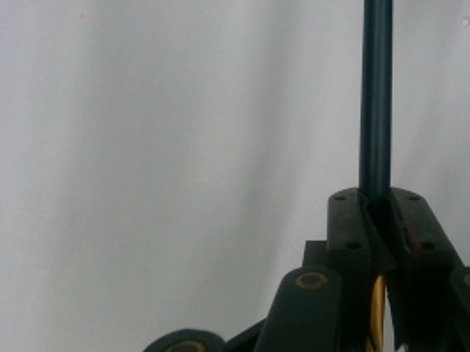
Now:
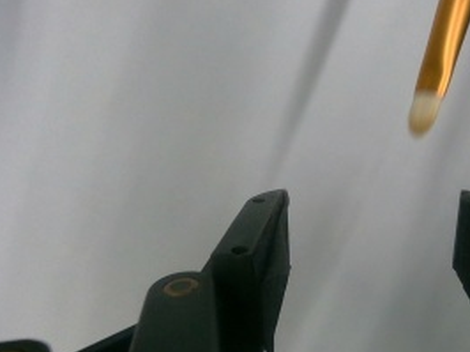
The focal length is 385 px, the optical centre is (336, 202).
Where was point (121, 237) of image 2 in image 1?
[63, 276]
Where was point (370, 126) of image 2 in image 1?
[290, 148]
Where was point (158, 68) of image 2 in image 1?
[76, 112]
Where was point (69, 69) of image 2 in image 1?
out of view
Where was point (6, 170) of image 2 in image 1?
out of view
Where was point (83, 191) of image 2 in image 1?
[18, 237]
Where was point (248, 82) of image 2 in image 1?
[167, 118]
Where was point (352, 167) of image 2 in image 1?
[278, 187]
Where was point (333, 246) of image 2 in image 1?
[270, 261]
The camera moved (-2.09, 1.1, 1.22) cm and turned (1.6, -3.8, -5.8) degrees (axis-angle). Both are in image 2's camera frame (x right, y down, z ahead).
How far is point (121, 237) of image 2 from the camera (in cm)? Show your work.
In image 1: (63, 276)
Lens distortion: small
With the camera's turn undone = (63, 276) rotated by (-1.6, 3.8, 5.8) degrees = (92, 258)
Disparity in x = 92 - 121 = -29 px
Pixels from centre = 92 - 336 = -244 px
Depth = (focal length × move right - pixels from centre × move ahead) / disparity = (385 × (-2.09) - (-244) × 1.22) / (-29) = (-804.65 - (-297.68)) / (-29) = -506.97 / (-29) = 17.5 cm
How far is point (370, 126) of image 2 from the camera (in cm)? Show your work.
In image 1: (290, 148)
Lens distortion: small
With the camera's turn undone = (290, 148) rotated by (-1.6, 3.8, 5.8) degrees = (321, 156)
Disparity in x = 321 - 370 = -49 px
Pixels from centre = 321 - 336 = -15 px
Depth = (focal length × move right - pixels from centre × move ahead) / disparity = (385 × (-2.09) - (-15) × 1.22) / (-49) = (-804.65 - (-18.3)) / (-49) = -786.35 / (-49) = 16.0 cm
